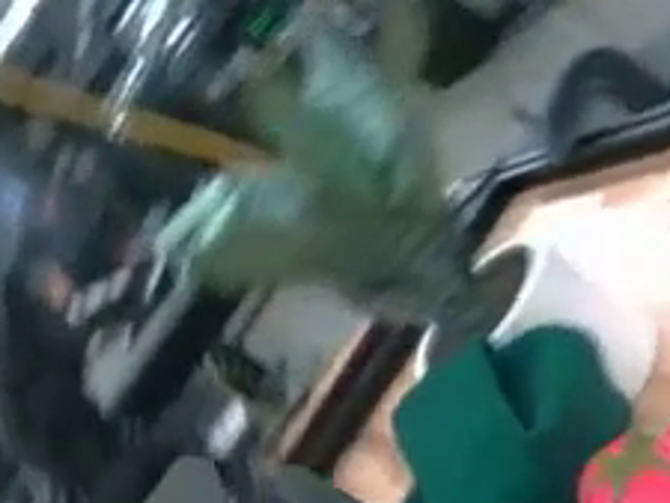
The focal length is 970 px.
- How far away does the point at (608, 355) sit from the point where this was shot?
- 49.4 centimetres
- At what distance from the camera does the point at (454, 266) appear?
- 50.7 centimetres
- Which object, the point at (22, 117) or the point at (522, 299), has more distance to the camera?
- the point at (22, 117)
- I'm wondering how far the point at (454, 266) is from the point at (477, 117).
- 404.2 centimetres
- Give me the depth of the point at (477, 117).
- 447.3 centimetres
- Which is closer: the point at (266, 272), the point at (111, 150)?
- the point at (266, 272)
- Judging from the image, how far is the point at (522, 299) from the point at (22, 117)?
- 103.0 centimetres
